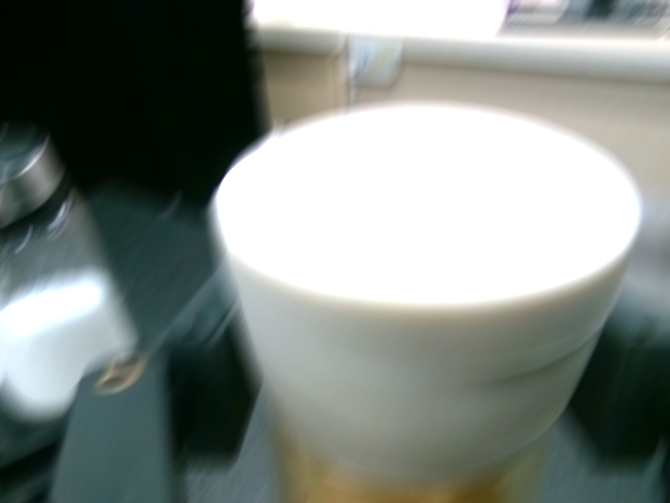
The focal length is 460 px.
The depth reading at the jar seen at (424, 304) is 5.2 cm.
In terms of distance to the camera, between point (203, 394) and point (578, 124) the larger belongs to point (578, 124).
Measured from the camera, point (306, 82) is 155.7 cm away.
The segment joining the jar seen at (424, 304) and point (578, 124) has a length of 138.9 cm.
